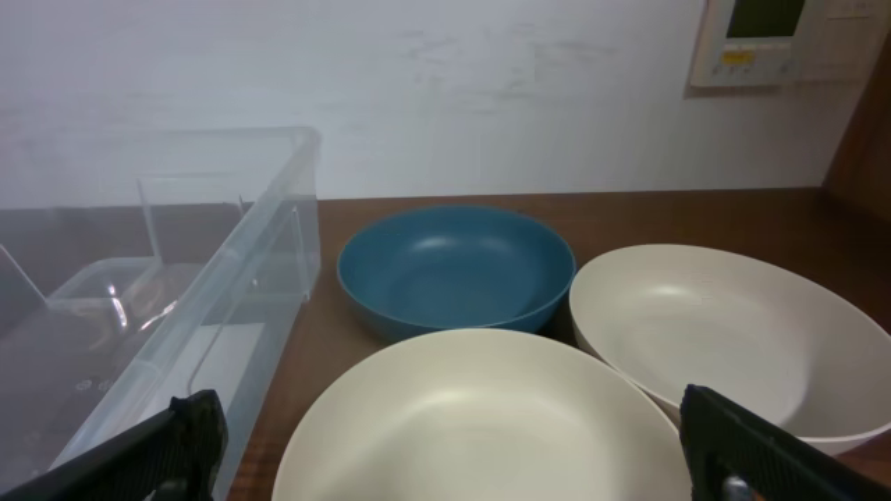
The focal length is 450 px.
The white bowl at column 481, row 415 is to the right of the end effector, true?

Yes

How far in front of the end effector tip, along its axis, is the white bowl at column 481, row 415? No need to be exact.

Approximately 15 cm

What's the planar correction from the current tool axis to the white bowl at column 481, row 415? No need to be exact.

Right 2 cm / down 15 cm

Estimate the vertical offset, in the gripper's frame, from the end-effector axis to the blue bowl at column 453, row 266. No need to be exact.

Down 14 cm

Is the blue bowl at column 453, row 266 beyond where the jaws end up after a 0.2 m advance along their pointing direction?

Yes

